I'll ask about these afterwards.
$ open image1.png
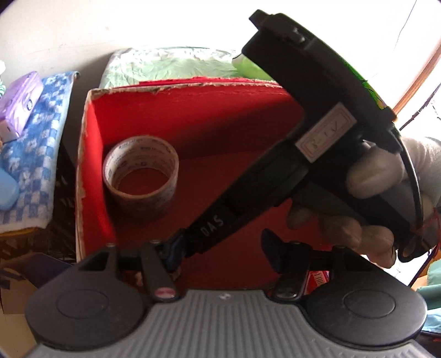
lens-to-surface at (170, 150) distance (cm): 22.7
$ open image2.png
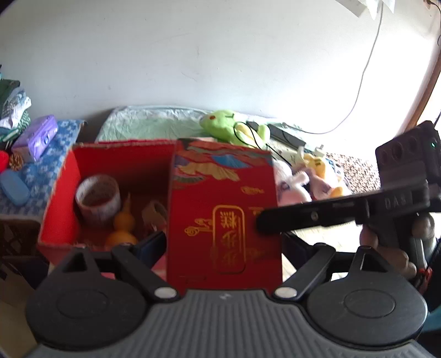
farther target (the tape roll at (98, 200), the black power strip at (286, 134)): black power strip
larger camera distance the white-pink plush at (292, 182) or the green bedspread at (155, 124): green bedspread
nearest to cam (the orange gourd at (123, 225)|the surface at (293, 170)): orange gourd at (123, 225)
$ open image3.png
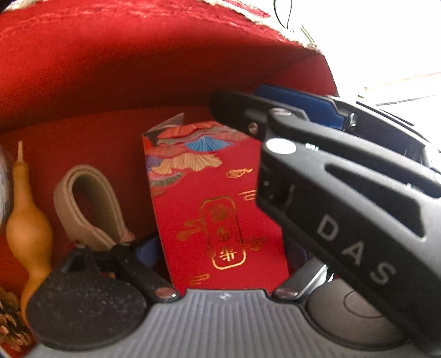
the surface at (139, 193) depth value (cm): 16.0
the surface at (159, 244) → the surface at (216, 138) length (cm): 7.8
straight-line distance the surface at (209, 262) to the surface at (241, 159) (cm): 6.6
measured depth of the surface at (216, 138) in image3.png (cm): 12.8
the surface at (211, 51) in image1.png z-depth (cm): 53.3
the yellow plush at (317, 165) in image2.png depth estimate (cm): 48.4
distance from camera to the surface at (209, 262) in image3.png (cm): 11.6
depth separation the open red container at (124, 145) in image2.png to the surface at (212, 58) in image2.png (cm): 31.1
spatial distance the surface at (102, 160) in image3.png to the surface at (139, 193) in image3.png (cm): 4.2
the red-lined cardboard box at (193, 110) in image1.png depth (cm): 22.4
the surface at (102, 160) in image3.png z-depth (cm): 14.4
